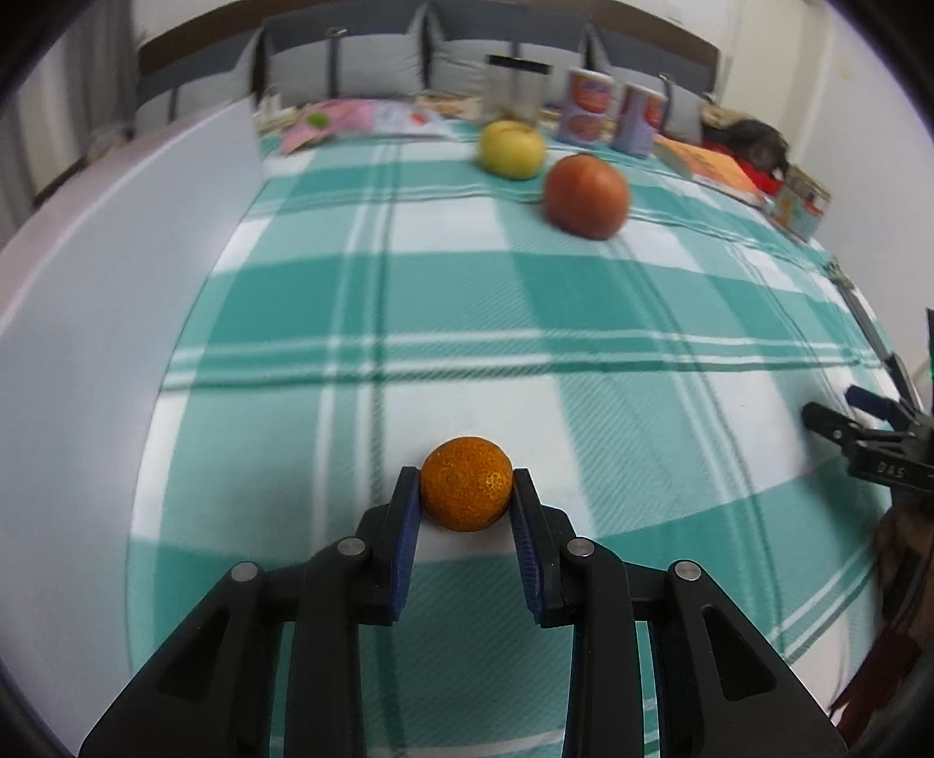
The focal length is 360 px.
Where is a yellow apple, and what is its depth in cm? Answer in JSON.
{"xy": [511, 148], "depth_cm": 26.9}
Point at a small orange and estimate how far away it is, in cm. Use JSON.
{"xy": [465, 474], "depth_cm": 10.7}
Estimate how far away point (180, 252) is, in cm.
15.7
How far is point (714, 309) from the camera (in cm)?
21.3
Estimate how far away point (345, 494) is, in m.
0.126
